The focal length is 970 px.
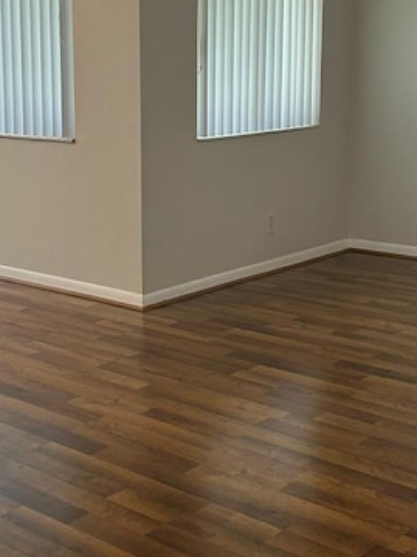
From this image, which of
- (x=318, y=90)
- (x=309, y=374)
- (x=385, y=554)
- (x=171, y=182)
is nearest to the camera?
(x=385, y=554)

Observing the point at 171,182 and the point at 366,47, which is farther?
the point at 366,47

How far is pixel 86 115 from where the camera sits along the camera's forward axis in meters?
5.17

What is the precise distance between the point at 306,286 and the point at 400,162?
127 cm

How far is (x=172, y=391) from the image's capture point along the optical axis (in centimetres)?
398

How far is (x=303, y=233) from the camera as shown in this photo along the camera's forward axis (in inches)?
249

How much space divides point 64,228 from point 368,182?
2.25 metres

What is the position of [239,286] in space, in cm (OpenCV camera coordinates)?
(17, 4, 571)

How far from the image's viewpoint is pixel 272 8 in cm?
576

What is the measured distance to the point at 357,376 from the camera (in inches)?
166

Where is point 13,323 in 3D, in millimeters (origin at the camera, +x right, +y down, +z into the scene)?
(-994, 229, 4884)

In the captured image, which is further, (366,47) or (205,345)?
(366,47)

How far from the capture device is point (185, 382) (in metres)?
4.09

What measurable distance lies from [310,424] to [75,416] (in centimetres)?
88

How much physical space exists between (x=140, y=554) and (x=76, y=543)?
188 mm

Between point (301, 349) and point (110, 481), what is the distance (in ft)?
5.28

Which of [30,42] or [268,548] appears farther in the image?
[30,42]

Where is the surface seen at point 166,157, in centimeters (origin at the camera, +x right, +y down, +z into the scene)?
(-22, -65, 514)

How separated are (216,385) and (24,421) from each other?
0.85 metres

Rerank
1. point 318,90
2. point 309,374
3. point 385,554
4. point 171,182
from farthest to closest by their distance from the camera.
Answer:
1. point 318,90
2. point 171,182
3. point 309,374
4. point 385,554

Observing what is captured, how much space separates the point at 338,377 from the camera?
4.19 m

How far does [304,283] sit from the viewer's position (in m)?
5.81

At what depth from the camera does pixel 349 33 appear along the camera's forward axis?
642 cm
